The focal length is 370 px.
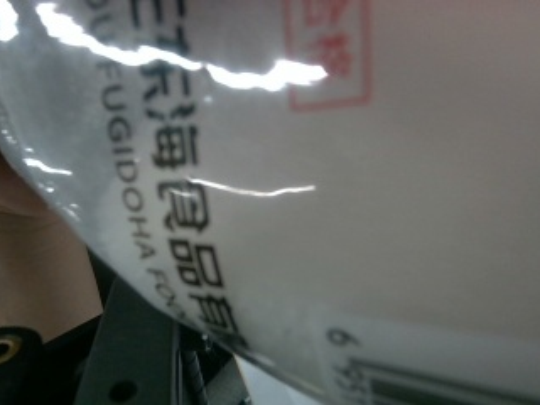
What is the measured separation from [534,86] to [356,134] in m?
0.018

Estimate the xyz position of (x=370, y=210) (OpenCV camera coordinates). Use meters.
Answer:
(0.013, 0.001, 0.048)

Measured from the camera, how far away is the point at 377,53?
0.144 feet

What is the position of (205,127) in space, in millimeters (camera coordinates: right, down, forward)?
(-9, -11, 52)

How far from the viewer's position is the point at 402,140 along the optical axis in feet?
0.148

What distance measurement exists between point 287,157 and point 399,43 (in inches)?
0.73

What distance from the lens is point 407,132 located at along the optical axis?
0.045 metres

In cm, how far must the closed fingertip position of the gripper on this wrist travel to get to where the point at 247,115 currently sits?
6.6

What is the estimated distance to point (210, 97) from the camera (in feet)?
0.166

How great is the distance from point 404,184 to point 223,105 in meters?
0.026

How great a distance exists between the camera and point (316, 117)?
4.7cm

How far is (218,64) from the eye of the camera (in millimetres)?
49

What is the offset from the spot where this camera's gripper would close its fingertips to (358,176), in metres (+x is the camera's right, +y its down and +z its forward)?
(0.012, -0.010, -0.065)

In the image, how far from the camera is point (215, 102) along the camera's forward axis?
1.99 inches

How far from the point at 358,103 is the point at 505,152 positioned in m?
0.017

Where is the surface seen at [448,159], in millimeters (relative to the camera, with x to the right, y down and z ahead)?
(20, -5, 44)

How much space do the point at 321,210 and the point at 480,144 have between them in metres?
0.019

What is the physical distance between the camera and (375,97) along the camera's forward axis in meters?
0.045

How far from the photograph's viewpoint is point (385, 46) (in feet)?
0.143

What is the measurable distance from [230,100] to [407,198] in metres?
0.026
